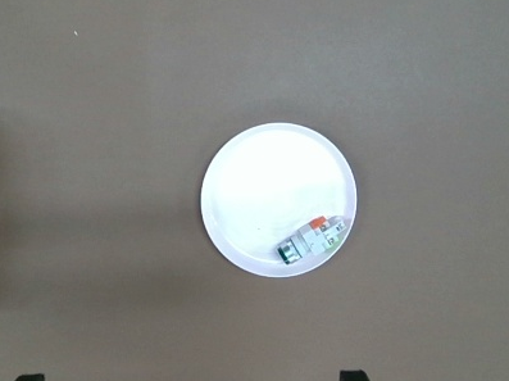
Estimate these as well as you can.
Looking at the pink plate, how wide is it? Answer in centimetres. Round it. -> 19 centimeters
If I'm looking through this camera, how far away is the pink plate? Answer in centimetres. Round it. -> 60 centimeters
